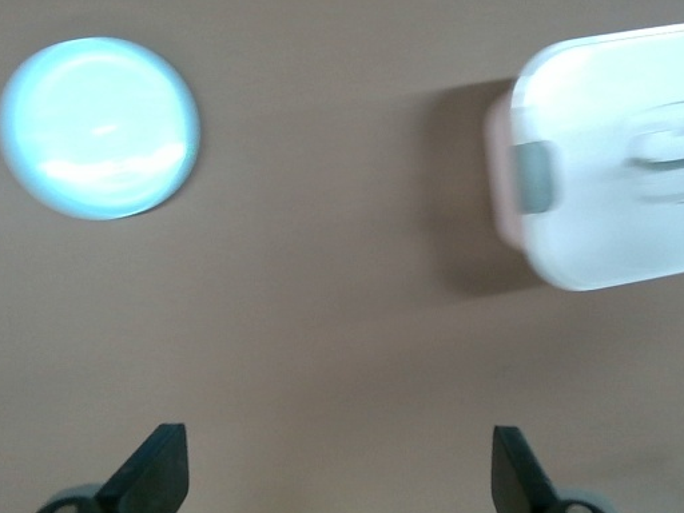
**Range to the point at x=422, y=95? Answer in a sentence.**
The point at x=422, y=95 sits 603mm from the camera.

**Range to the point at x=78, y=227? Answer in a sentence.**
The point at x=78, y=227 sits 585mm from the camera.

**Range to the point at x=108, y=247? Answer in a sentence.**
The point at x=108, y=247 sits 591mm from the camera.

**Range to the point at x=159, y=47? Answer in a sentence.**
The point at x=159, y=47 sits 568mm from the camera.

